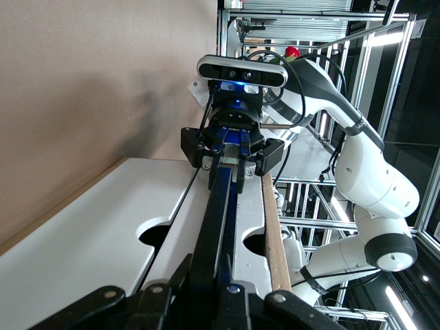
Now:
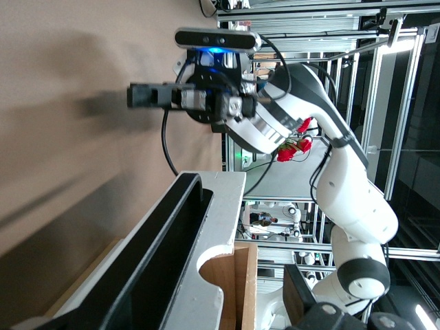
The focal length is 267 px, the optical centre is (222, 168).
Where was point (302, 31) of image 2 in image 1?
[297, 9]
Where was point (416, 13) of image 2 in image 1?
out of view
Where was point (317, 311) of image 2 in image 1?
on the gripper
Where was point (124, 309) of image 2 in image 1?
on the gripper
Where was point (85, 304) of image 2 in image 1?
on the gripper
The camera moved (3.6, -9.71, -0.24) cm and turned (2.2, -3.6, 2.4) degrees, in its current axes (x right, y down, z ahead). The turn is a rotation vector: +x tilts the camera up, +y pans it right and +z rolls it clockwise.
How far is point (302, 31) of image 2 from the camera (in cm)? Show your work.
Match in image 1: (297, 9)
Lens distortion: small
Without the rotation = (297, 9) rotated by (-2.2, 3.6, -2.4) degrees = (307, 16)
Parallax in y = 16 - 31 = -15 px
Pixels from centre = 16 - 168 = -152 px
Depth = (focal length × move down - pixels from centre × move ahead) / parallax = (267 × (-9.71) - (-152) × (-0.24)) / (-15) = (-2592.57 - 36.48) / (-15) = -2629.05 / (-15) = 175.3 cm
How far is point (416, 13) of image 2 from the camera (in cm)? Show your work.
Match in image 1: out of view, so can't triangulate
Depth by eye ≈ 112.5 cm
